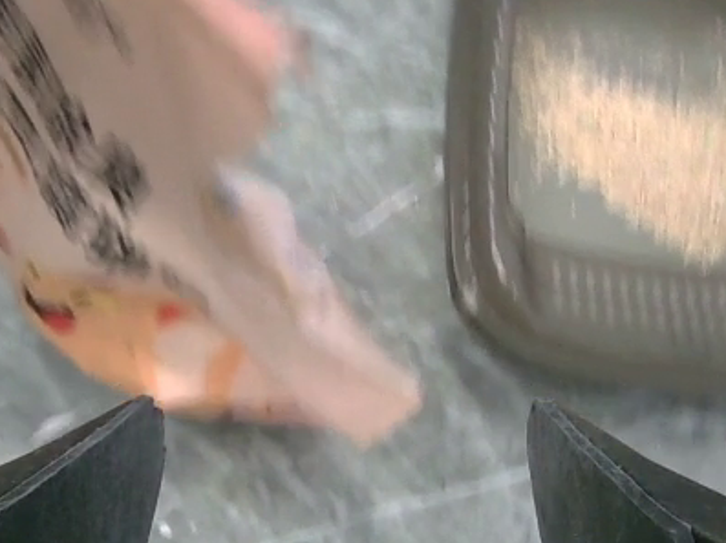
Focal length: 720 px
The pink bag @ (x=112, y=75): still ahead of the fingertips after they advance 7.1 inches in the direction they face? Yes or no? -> no
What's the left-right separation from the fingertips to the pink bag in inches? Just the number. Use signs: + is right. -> -3.2
